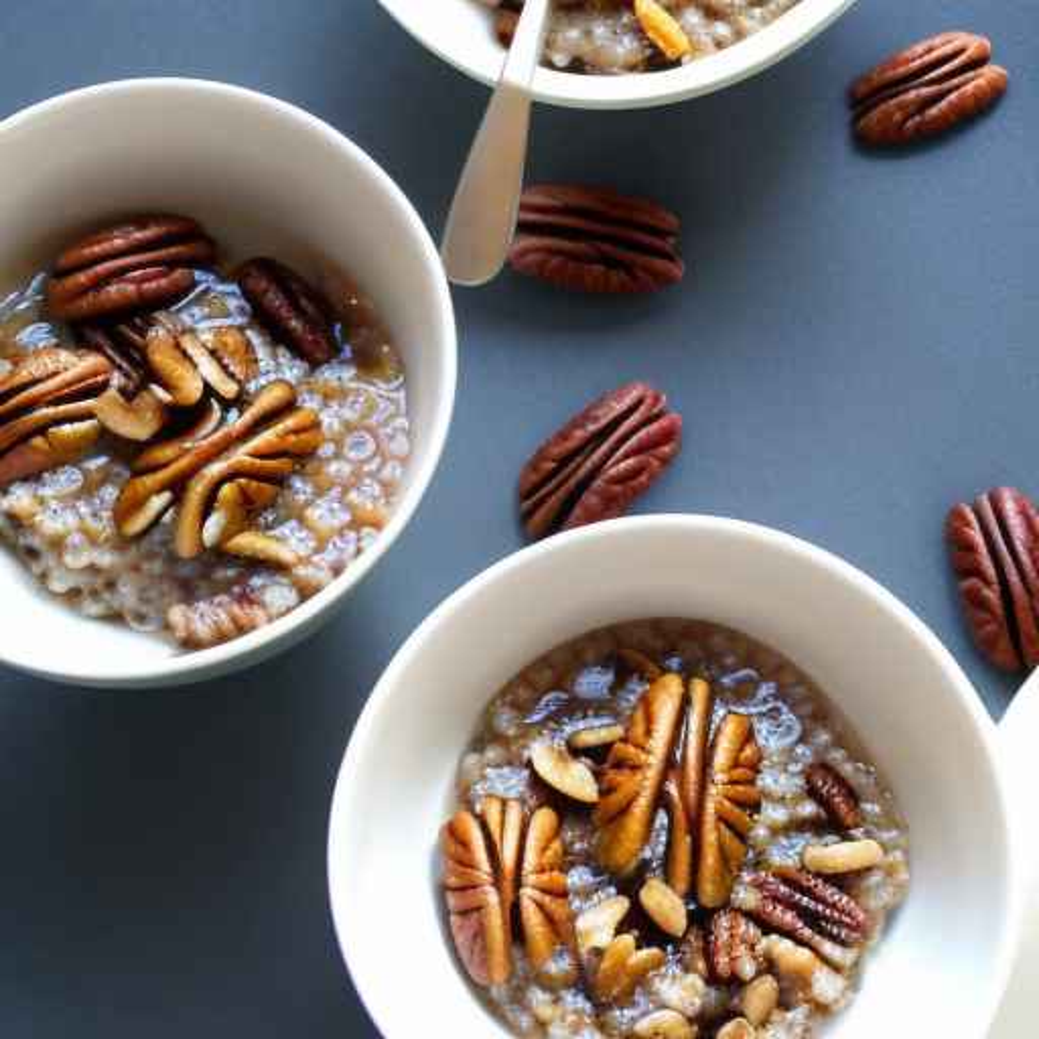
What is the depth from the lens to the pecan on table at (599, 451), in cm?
48.3
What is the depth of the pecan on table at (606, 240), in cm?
49.0
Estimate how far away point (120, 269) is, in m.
0.458
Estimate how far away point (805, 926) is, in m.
0.446
